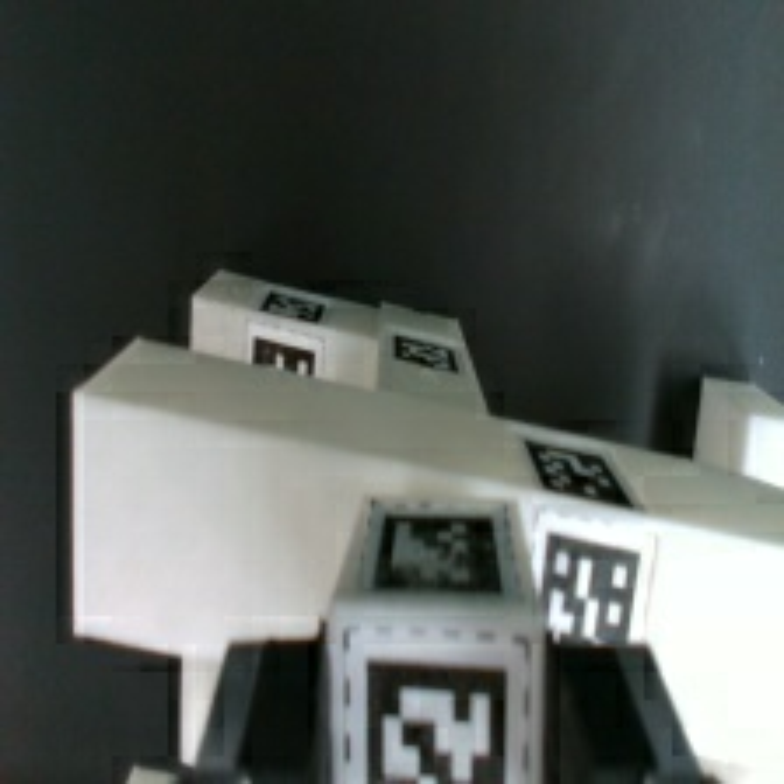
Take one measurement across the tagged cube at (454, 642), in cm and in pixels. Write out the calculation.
Actual size: about 2.8 cm
Edge pixels: (330, 642), (540, 642)
Size in pixels = 540 - 330 = 210 px
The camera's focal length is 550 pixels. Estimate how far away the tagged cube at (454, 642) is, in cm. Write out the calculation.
Depth = focal length * actual size / size in pixels = 550 * 2.8 / 210 = 7.3 cm
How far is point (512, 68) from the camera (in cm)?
19.8
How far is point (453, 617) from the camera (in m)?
0.07
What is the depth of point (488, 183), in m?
0.20
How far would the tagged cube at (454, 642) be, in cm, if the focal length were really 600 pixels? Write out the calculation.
Depth = focal length * actual size / size in pixels = 600 * 2.8 / 210 = 8.0 cm
